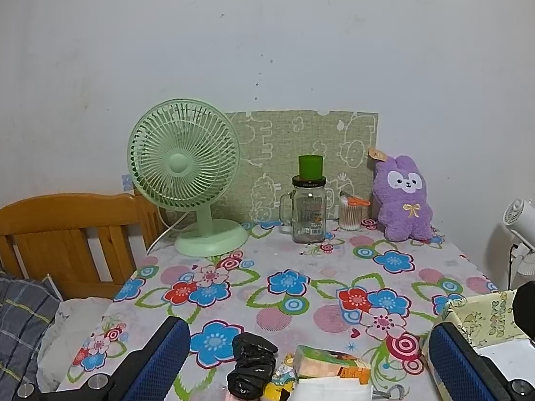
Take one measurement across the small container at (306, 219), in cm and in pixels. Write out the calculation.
True span ≈ 19.0 cm
Edges: (302, 155), (302, 243)
Span in the image = 243 − 155 = 88 px
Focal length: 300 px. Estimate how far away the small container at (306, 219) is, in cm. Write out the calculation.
Distance = focal length × true span / span in the image = 300 × 19.0 / 88 = 64.8 cm
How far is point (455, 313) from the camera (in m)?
0.277
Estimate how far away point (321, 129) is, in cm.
69.7
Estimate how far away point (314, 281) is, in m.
0.522
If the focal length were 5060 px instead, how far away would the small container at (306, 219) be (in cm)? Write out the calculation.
Distance = focal length × true span / span in the image = 5060 × 19.0 / 88 = 1092.5 cm
